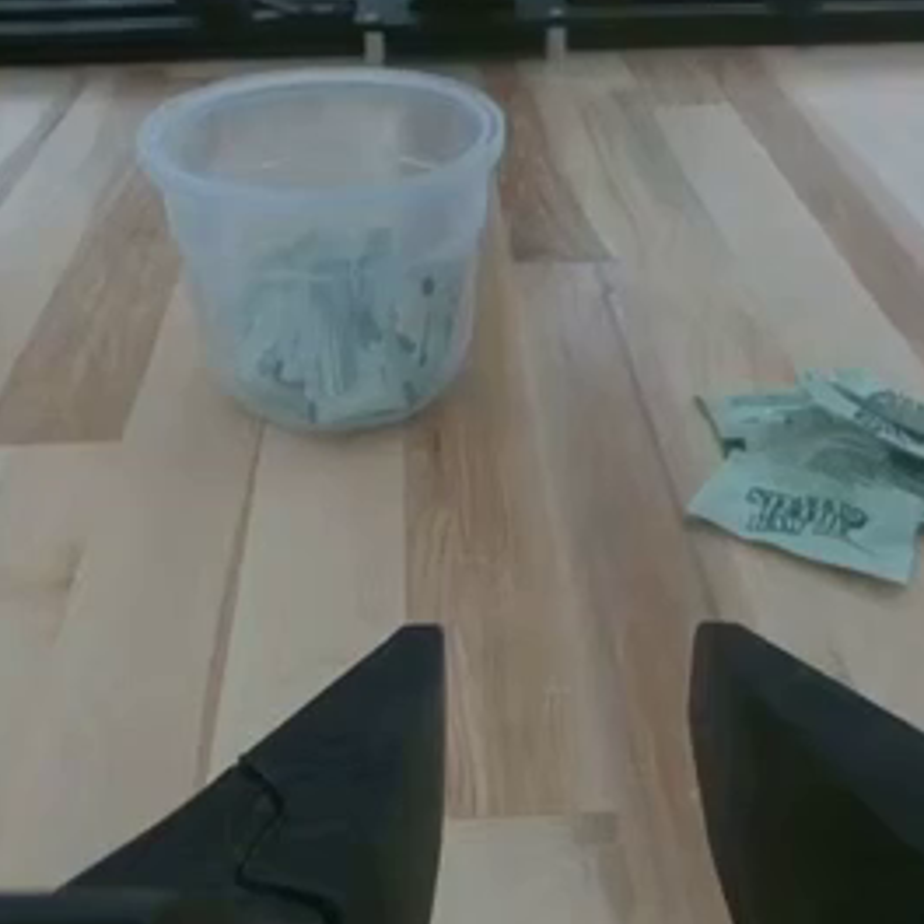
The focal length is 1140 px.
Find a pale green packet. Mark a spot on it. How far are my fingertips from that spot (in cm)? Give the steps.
Where the fingertips would meet: at (574, 662), depth ~ 10.9 cm
Pale green packet: at (845, 523), depth ~ 31.3 cm
Forward = object depth - fingertip depth = 31.3 - 10.9 = 20.4 cm
Right of the fingertips ~ 9.5 cm
Down from the fingertips ~ -0.4 cm
Distance = sqrt(forward**2 + right**2 + down**2) = sqrt(20.4**2 + 9.5**2 + (-0.4)**2) = 22.5 cm
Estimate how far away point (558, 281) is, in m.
0.44
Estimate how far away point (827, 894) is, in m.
0.08
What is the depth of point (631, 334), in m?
0.41
